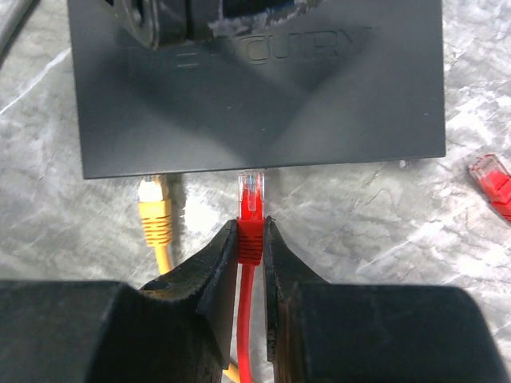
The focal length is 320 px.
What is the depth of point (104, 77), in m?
0.136
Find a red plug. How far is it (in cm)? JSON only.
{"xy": [489, 171], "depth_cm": 15.2}
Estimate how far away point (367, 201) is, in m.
0.159
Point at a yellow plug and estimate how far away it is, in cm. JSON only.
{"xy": [155, 205], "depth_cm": 15.0}
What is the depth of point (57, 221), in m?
0.169
